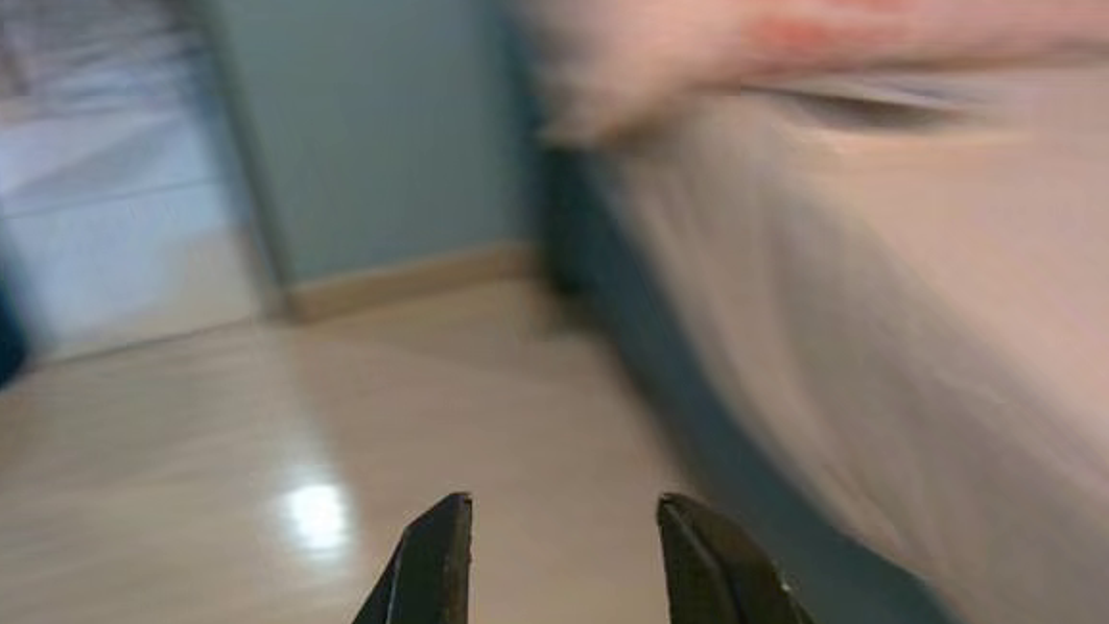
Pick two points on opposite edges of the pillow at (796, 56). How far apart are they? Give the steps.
Real size ≈ 51.1 cm
Opposite edges: (543, 56), (1035, 56)
Size in the image = 1035 - 543 = 492 px
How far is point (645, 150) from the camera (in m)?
0.85
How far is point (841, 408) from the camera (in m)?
0.61
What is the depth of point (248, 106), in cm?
104.3
